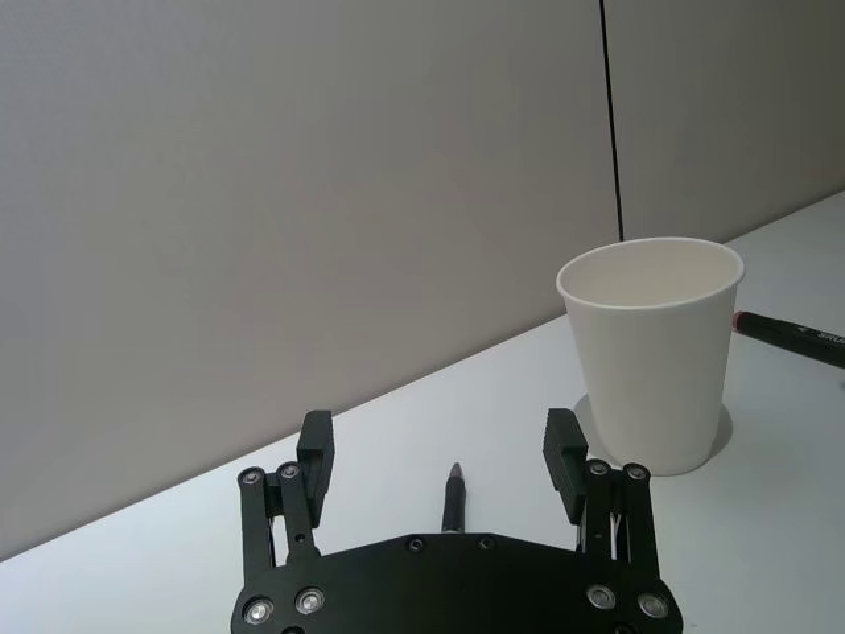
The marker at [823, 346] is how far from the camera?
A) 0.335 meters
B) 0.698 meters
A)
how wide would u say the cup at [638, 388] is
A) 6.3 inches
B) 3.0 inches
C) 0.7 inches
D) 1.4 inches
B)
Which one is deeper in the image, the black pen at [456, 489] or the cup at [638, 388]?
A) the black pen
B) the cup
A)
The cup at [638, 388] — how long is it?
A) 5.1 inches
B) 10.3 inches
A)
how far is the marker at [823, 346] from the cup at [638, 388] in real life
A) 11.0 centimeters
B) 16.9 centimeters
B)
